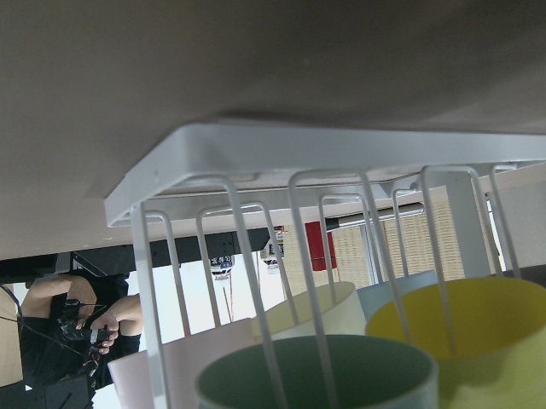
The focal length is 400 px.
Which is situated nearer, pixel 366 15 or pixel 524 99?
pixel 366 15

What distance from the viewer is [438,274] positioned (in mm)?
196

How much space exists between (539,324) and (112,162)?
180 millimetres

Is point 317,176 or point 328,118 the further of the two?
point 317,176

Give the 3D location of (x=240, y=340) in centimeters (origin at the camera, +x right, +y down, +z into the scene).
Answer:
(-1.7, 6.8, 20.3)

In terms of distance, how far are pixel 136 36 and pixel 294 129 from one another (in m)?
0.068

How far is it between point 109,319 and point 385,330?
4.406 feet

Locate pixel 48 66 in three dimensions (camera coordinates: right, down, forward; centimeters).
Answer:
(-4.0, -2.5, 7.0)

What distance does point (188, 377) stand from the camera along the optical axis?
7.18 inches

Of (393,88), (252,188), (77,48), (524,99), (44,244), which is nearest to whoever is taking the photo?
(77,48)

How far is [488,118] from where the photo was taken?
0.160 m

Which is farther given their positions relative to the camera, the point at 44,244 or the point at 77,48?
the point at 44,244

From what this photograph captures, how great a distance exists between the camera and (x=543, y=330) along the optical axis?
13.6 centimetres

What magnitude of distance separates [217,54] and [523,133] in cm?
19.2

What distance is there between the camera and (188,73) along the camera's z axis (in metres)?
0.081

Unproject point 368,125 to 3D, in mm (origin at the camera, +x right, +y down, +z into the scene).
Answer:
(34, -29, 143)

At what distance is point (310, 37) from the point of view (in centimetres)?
7.4

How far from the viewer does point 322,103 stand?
0.112m

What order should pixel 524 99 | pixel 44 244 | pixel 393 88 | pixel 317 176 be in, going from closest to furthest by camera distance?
pixel 393 88
pixel 524 99
pixel 317 176
pixel 44 244

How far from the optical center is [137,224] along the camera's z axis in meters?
0.158

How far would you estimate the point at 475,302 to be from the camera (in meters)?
0.193

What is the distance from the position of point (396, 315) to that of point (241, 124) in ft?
0.427

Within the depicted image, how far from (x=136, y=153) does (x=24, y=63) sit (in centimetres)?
6.7
